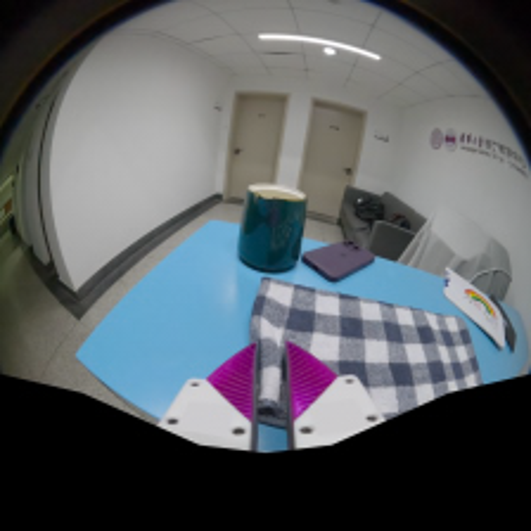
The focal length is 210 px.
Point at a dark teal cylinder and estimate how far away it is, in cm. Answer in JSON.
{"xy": [271, 231], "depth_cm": 28.2}
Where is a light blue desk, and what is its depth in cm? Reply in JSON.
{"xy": [167, 328], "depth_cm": 20.0}
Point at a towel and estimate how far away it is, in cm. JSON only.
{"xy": [368, 347], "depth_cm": 19.4}
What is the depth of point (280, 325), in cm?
21.0
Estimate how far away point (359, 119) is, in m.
2.590
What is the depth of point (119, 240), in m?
1.636
